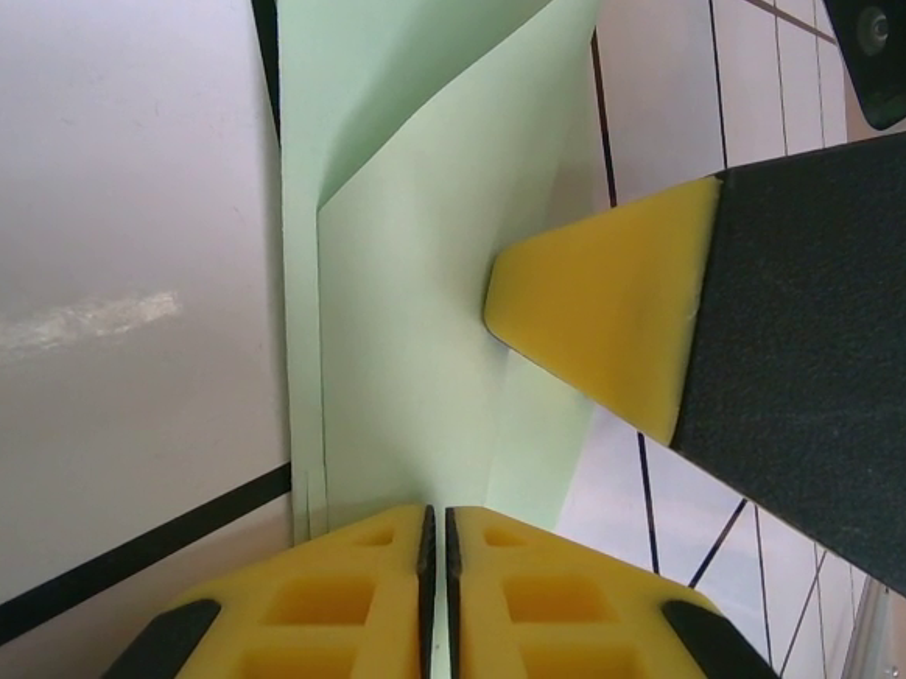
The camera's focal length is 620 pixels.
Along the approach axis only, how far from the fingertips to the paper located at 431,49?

4.5 centimeters

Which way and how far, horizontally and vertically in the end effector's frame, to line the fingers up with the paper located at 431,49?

left by 0.2 centimeters / up by 6.5 centimeters

